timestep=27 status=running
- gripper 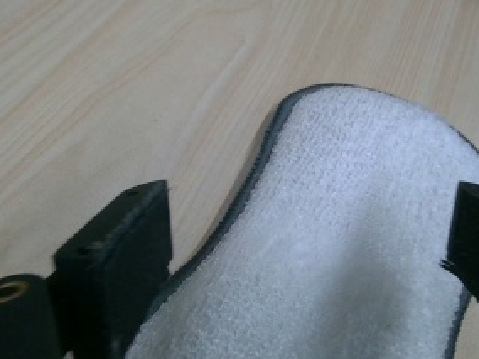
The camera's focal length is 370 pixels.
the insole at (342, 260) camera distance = 13.1 centimeters
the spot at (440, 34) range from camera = 19.1 centimeters
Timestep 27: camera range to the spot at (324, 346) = 11.8 centimeters
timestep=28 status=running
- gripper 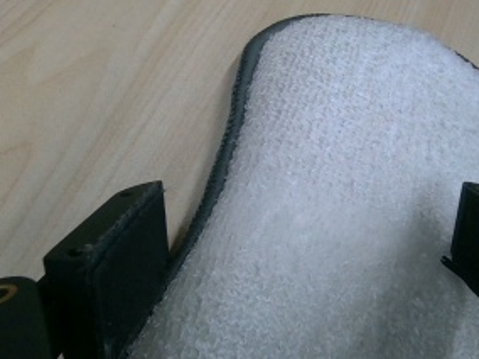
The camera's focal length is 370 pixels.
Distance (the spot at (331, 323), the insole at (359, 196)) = 3.4 centimeters
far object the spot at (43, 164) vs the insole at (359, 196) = the spot at (43, 164)
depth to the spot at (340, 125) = 10.8 centimeters
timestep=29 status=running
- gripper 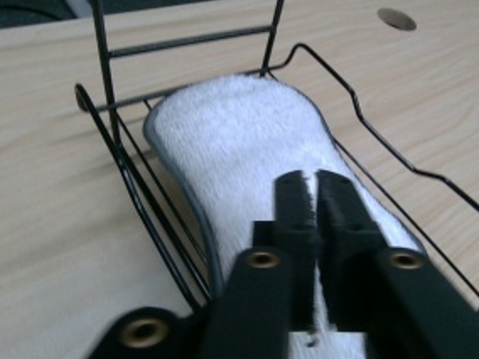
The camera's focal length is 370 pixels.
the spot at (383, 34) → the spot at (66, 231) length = 35.7 centimeters
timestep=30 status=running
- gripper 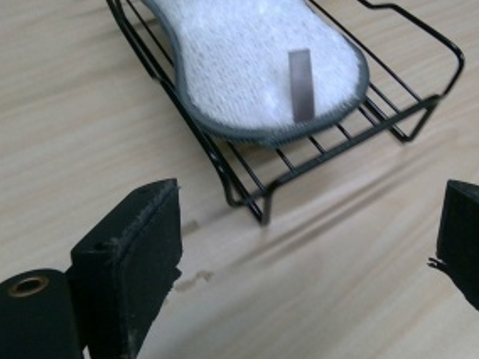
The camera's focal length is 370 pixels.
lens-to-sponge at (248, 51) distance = 18.4 centimeters
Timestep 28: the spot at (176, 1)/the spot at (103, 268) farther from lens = the spot at (176, 1)
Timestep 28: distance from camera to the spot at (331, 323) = 8.6 centimeters
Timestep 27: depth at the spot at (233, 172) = 14.6 centimeters
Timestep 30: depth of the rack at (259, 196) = 18.7 centimeters
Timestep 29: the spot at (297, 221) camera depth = 8.3 centimeters
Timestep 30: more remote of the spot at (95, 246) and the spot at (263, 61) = the spot at (263, 61)
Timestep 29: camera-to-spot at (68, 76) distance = 26.2 centimeters
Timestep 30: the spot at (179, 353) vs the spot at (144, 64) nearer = the spot at (179, 353)
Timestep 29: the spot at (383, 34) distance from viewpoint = 38.1 centimeters
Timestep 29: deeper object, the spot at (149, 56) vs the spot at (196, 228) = the spot at (149, 56)
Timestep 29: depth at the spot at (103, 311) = 17.4 centimeters
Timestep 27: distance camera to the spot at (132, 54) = 16.9 centimeters
